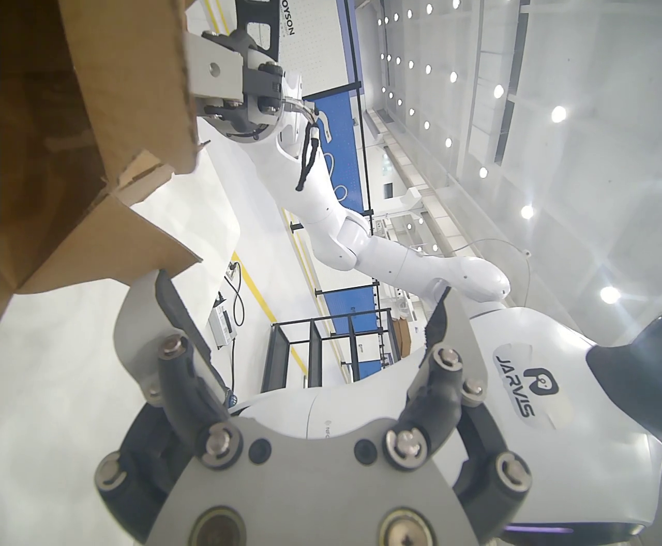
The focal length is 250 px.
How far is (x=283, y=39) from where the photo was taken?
2119 millimetres

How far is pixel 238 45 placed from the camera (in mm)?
117

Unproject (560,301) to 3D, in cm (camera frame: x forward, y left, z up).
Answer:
(335.7, -350.1, -34.5)

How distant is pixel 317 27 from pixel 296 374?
11.001ft

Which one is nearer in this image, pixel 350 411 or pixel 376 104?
pixel 350 411

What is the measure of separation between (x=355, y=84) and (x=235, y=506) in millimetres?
2969

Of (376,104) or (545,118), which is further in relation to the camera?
(376,104)

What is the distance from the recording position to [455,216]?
510.9 cm

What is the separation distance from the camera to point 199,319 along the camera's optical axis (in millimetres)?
444

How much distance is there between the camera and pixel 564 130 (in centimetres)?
275.6

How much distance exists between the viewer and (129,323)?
3.38 inches

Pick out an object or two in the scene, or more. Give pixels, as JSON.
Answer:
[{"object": "black frame rack", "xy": [295, 358]}]

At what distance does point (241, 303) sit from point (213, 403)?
1.829 meters

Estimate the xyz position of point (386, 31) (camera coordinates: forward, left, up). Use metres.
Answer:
(5.241, -1.571, 5.547)

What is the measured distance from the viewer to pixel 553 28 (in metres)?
2.438

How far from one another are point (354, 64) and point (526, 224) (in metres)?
3.400

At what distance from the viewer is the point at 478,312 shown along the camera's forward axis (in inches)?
17.06

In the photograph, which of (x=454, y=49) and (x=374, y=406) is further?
(x=454, y=49)
